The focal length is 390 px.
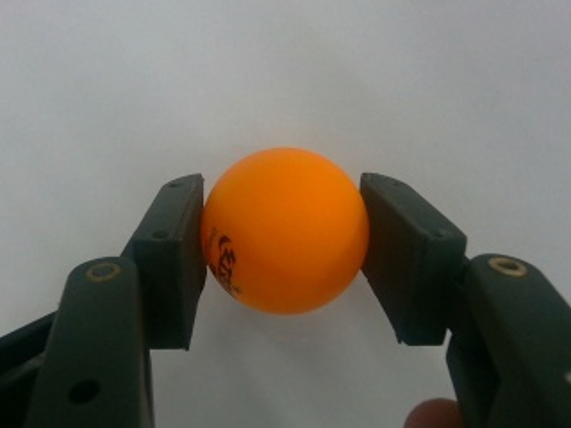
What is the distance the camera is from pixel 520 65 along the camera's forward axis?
0.450 ft

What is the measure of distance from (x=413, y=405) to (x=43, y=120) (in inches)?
6.46

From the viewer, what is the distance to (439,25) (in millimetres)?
137

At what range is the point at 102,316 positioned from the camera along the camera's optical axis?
59mm

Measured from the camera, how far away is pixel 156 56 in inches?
5.30

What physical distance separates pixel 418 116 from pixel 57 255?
0.136 meters

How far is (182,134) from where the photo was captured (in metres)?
0.135

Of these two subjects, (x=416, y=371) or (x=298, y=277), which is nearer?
(x=298, y=277)

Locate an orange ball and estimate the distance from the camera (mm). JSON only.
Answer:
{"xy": [284, 230], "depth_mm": 79}

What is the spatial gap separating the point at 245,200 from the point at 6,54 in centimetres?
12.1

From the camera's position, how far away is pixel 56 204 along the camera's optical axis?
133 millimetres

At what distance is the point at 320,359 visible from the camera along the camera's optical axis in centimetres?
13.5

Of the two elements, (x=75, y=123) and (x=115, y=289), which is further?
(x=75, y=123)

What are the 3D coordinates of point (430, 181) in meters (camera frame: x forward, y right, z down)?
(0.136, 0.049, -0.011)

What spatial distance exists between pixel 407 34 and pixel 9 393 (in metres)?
0.147

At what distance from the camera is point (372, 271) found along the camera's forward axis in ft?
0.318

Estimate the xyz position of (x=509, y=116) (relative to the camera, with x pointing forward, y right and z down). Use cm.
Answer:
(13.7, 7.5, -3.3)

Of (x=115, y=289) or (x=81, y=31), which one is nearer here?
(x=115, y=289)
